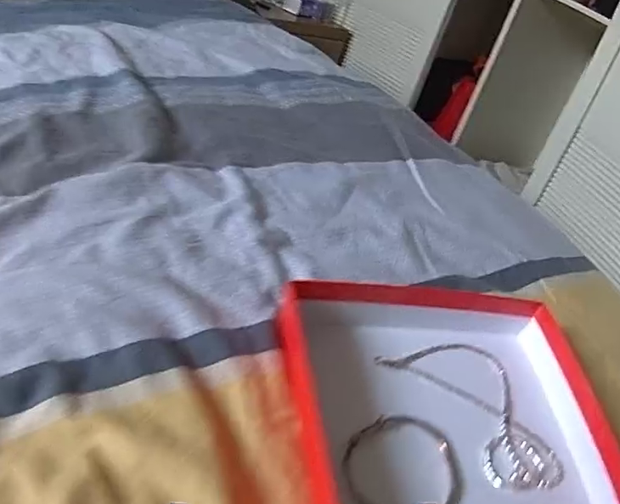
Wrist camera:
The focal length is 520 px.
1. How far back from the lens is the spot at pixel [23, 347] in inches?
10.3
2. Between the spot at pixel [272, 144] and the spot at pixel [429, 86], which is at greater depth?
spot at pixel [429, 86]
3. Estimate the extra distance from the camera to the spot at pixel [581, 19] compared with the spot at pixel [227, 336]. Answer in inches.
41.2
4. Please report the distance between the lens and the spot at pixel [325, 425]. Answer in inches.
11.2
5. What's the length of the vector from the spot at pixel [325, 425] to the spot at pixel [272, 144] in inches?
13.0
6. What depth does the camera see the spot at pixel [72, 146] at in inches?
17.4
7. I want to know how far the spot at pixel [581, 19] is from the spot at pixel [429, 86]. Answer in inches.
22.0
